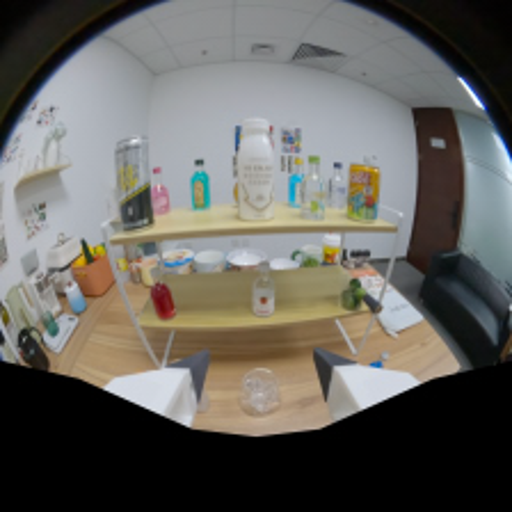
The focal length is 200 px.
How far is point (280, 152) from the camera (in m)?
1.850
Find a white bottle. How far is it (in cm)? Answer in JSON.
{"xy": [257, 152], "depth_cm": 23.8}
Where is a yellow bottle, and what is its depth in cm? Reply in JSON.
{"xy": [364, 179], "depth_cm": 25.6}
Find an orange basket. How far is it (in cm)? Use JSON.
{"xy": [94, 277], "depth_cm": 58.8}
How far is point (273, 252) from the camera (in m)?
2.296
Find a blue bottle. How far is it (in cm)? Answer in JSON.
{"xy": [200, 181], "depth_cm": 34.5}
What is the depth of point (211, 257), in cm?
77.0
